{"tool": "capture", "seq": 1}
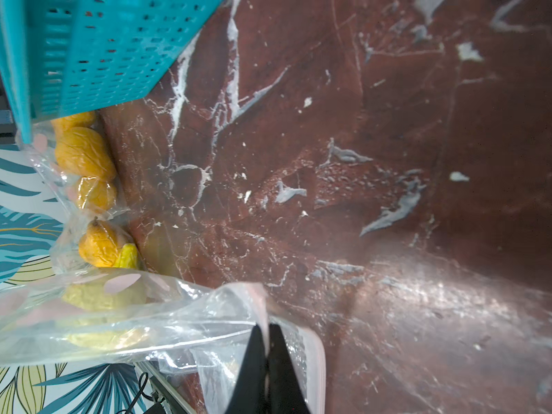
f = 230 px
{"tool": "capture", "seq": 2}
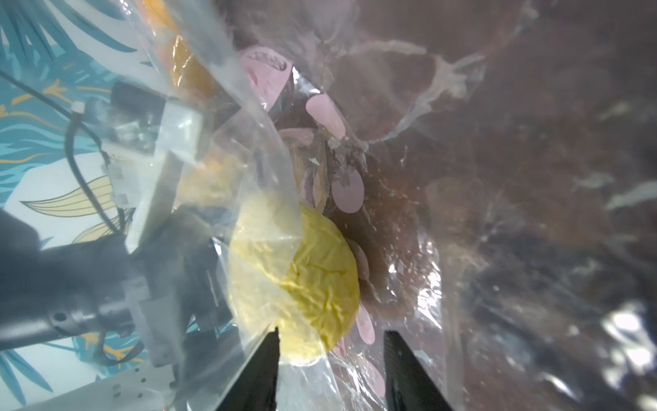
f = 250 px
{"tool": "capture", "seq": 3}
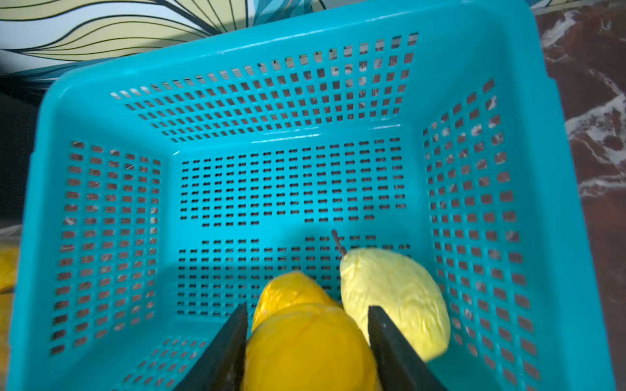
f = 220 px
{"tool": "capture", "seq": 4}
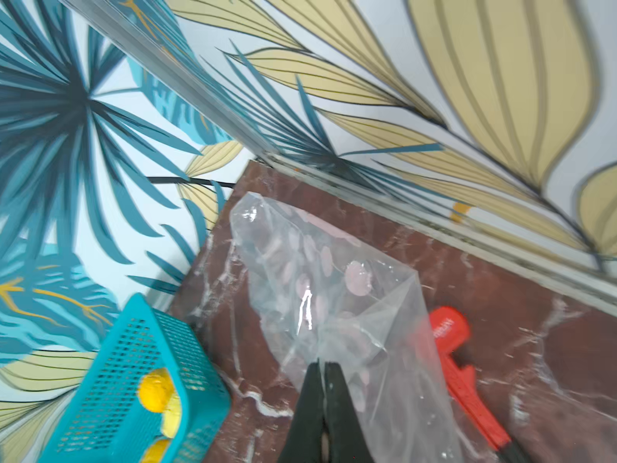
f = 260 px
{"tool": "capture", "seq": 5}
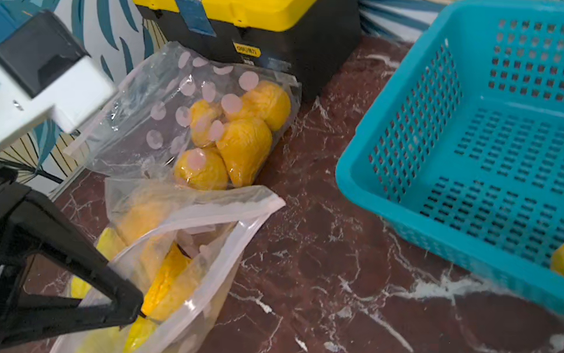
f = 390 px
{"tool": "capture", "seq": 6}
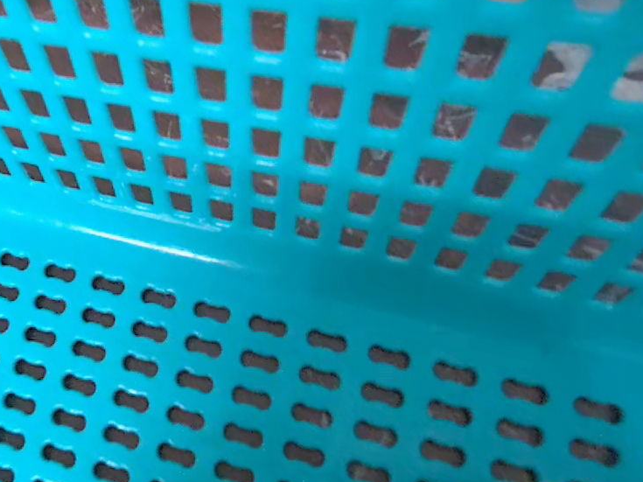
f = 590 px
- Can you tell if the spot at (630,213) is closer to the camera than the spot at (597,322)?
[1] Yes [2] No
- [1] Yes
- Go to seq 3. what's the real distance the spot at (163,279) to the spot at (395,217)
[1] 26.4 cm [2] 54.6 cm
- [1] 26.4 cm
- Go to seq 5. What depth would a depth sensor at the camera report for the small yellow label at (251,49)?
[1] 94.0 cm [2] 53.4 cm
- [2] 53.4 cm
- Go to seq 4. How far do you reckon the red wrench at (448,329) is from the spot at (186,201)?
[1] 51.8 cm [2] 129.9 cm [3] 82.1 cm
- [1] 51.8 cm
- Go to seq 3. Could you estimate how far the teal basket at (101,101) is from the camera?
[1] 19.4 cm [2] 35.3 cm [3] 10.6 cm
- [1] 19.4 cm
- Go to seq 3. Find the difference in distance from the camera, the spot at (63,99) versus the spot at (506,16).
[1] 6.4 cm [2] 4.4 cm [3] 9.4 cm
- [1] 6.4 cm
